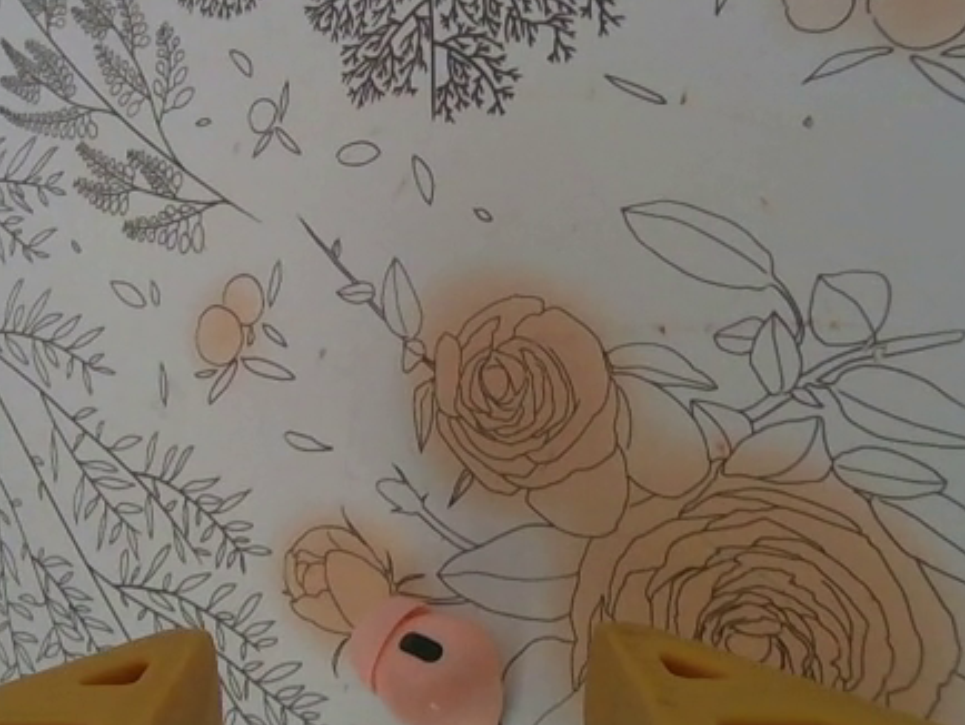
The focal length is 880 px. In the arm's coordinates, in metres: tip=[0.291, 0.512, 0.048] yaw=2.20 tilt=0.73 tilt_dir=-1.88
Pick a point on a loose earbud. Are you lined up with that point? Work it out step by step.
Loose earbud: at (419, 692)
Going straight down, the gripper lands at: (473, 638)
Offset right in the picture ≈ -0.006 m
Offset up in the picture ≈ -0.007 m
Picture right, in the arm's axes = (cos(yaw), sin(yaw)) = (cos(2.20), sin(2.20)) = (-0.589, 0.808)
Picture up, in the arm's axes = (-sin(yaw), cos(yaw)) = (-0.808, -0.589)
Move = offset right * picture right + offset up * picture up = -0.006 * (-0.589, 0.808) + (-0.007) * (-0.808, -0.589) = (0.009, -0.001) m
New position = tip + move = (0.291, 0.512) + (0.009, -0.001) = (0.300, 0.511) m
Length of the move = sqrt(0.009^2 + (-0.001)^2) = 0.009 m
Lined up (within 0.02 m)? 0.009 < 0.02, so yes
